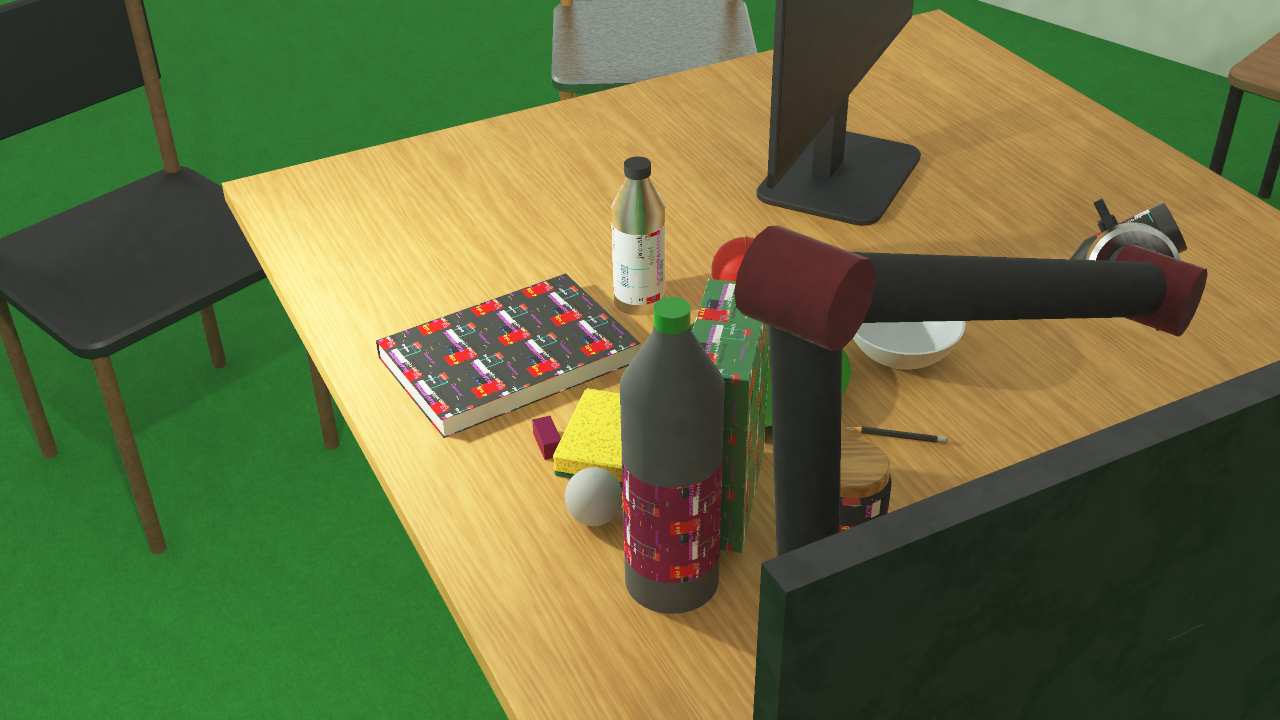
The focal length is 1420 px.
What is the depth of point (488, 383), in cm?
153.2
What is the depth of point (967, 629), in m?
0.684
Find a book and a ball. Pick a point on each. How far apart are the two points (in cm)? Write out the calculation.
Book: pixel (506, 353), depth ≈ 157.4 cm
Ball: pixel (593, 496), depth ≈ 135.4 cm
Gap across the image ≈ 17.2 cm
Depth gap = 157.4 − 135.4 = 22.0 cm
Straight-line distance = √(gap across the image² + depth gap²) = √(17.2² + 22.0²) = 27.9 cm
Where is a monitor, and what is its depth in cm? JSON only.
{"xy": [818, 98], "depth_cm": 172.5}
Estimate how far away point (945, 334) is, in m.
1.602
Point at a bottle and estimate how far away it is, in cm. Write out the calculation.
Location: (638, 241)
Edges: (612, 236), (664, 236)
Span in pixels = 664 − 612 = 52 px
Physical span ≈ 5.9 cm
Distance from the camera = focal length × physical span ÷ span in pixels = 1420 × 5.9 ÷ 52 = 161.1 cm
